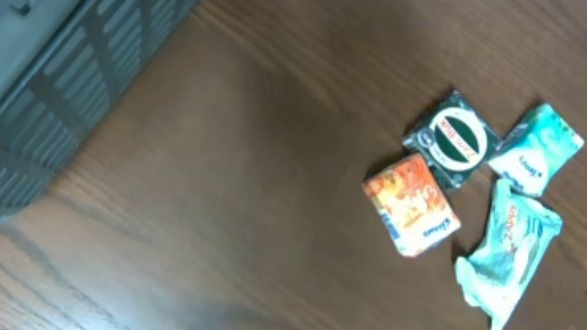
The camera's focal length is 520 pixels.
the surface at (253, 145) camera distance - 0.45 m
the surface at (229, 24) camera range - 0.46 m
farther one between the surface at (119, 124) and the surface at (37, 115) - The surface at (119, 124)
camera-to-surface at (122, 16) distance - 0.25 m
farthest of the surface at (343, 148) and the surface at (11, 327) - The surface at (343, 148)
